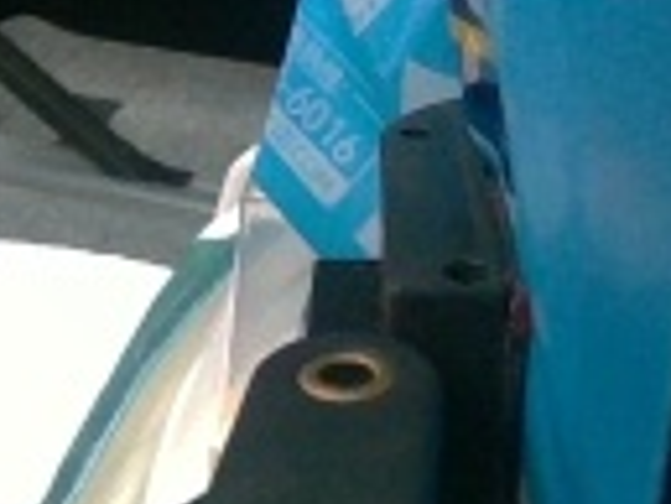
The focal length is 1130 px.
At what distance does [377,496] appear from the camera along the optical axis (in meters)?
0.065

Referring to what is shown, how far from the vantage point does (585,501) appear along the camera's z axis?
68 millimetres

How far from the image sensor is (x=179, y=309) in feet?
0.920

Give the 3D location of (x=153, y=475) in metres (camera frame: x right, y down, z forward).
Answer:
(-0.046, 0.056, 0.295)

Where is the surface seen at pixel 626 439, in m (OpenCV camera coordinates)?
(0.016, 0.010, 0.061)

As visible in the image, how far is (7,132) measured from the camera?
162.7cm

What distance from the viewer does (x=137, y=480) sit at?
286 mm

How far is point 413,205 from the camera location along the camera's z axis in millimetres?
94

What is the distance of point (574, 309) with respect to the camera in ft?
0.212

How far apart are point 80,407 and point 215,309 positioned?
0.219 m

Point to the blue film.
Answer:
[600, 319]

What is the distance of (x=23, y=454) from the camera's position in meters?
0.476

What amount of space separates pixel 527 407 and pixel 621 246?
2.3cm
